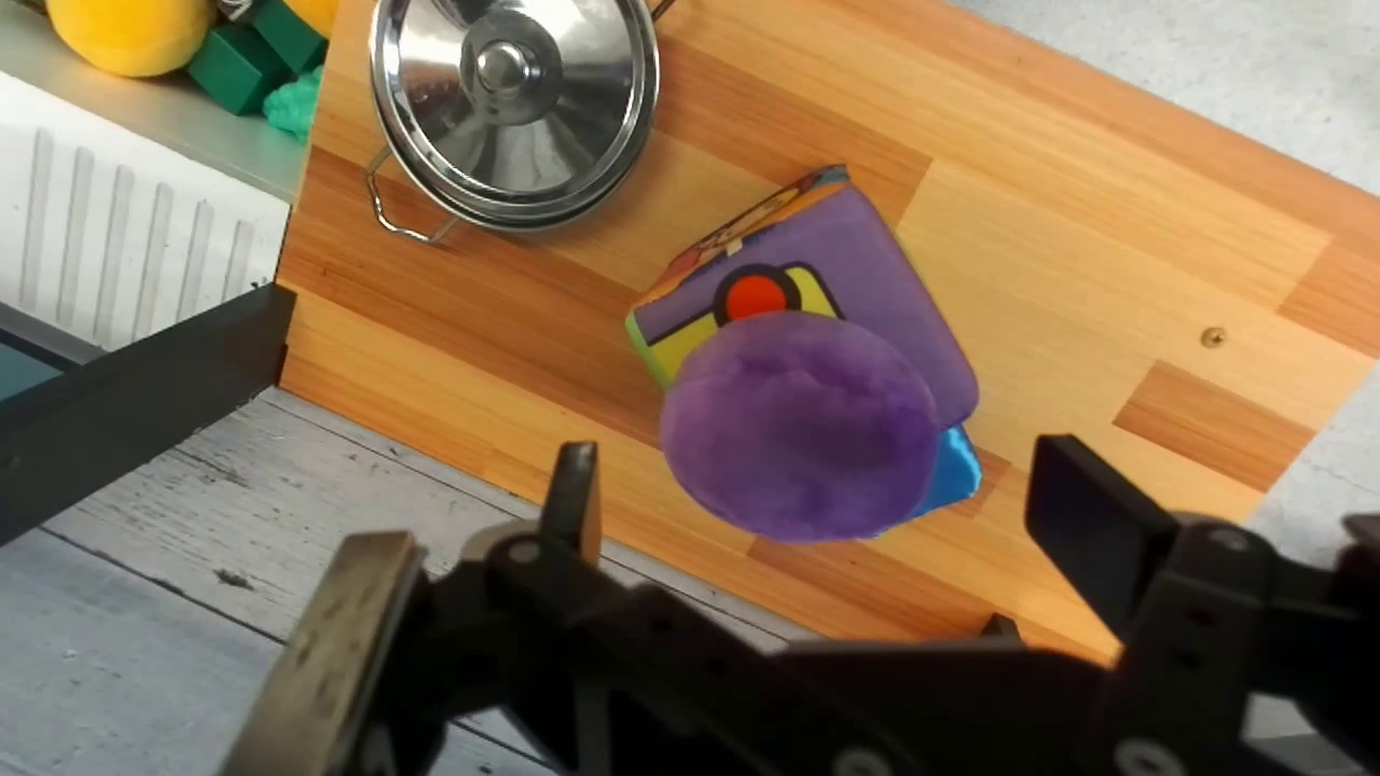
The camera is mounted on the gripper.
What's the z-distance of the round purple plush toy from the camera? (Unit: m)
0.176 m

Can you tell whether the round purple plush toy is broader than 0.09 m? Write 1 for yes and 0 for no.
0

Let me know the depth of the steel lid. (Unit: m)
0.266 m

